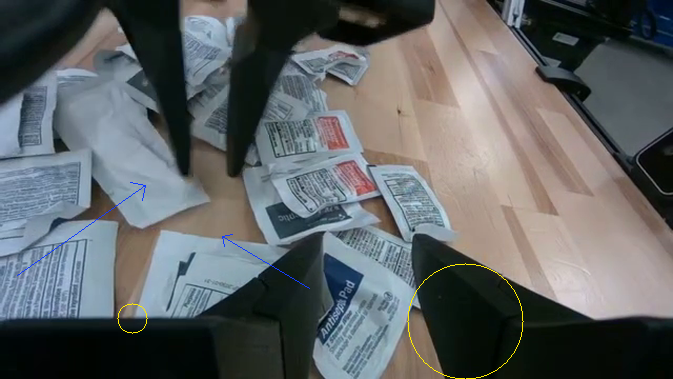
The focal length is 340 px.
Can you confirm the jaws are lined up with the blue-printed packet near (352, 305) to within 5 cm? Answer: Yes.
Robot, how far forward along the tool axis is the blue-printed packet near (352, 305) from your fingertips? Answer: 1.1 cm.
